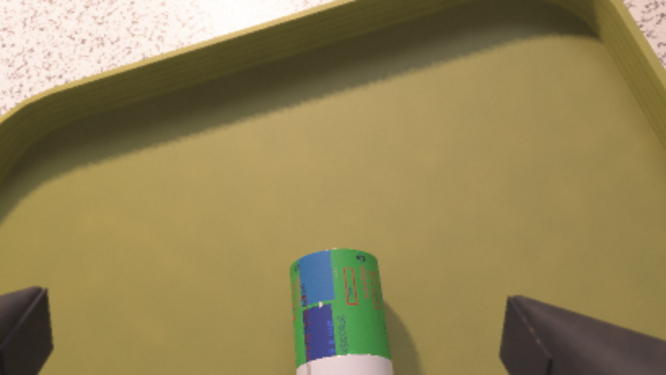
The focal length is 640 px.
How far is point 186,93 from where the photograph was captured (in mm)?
317

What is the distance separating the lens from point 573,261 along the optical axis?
0.797 ft

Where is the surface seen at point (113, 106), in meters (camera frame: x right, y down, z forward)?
(-0.112, -0.041, 0.319)

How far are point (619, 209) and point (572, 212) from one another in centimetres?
1.7

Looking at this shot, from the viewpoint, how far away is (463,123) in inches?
11.00

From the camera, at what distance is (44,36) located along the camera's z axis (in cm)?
36.1

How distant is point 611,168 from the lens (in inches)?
10.14

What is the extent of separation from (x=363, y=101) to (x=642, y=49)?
4.44 inches

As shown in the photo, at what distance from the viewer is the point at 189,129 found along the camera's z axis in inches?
12.03

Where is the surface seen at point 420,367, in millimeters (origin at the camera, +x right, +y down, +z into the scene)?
(31, 65, 235)

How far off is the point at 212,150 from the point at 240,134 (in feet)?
0.05

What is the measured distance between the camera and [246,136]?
297mm

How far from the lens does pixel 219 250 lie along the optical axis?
27.2cm
